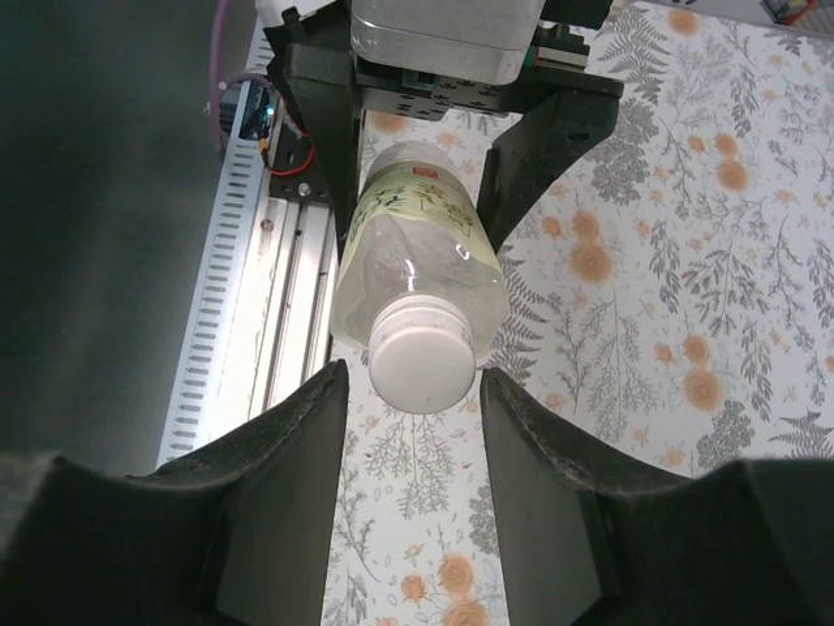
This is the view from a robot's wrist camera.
- hand lateral shift for the bottle at (398, 238): left by 0.2 inches
- the white cap at (421, 352) offset from gripper (L/R): right by 0.1 inches
- the yellow-green label along-axis offset from fingertips: 3.4 inches
- remaining TCP advance to the bottle at (398, 238): 1.8 inches
